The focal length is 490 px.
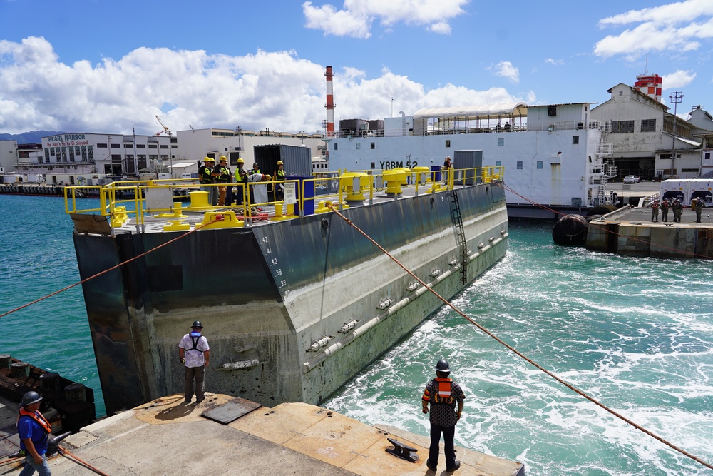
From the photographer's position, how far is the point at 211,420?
8.39 metres

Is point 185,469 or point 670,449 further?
point 670,449

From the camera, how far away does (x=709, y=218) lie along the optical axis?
3172cm

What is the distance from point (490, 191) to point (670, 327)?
43.4ft

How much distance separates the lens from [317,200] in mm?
19453

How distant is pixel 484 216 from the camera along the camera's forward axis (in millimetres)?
26719

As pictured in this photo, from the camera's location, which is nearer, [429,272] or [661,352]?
[661,352]

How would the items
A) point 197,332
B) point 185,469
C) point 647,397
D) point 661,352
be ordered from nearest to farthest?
point 185,469 < point 197,332 < point 647,397 < point 661,352

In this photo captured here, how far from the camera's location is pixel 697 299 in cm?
2027

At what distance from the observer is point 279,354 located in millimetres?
10656

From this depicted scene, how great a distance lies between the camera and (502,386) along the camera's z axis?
12.7 m

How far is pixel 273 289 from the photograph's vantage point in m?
10.5

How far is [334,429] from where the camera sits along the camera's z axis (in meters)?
8.31

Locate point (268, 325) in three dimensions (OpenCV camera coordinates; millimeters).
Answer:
(-1880, 1873, 10555)

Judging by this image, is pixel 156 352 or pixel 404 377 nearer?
pixel 156 352

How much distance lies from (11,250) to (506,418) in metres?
37.0

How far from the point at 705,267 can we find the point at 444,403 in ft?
85.2

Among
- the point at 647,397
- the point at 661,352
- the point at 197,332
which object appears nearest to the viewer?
the point at 197,332

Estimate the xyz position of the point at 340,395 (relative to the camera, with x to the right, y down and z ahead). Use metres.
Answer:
(-0.40, 3.92, 12.30)

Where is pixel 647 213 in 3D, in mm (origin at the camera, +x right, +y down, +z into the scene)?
(20828, -1785, 35344)

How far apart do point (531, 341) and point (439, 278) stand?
4616mm

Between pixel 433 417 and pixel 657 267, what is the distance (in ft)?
80.7

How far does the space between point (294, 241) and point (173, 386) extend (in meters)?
4.01
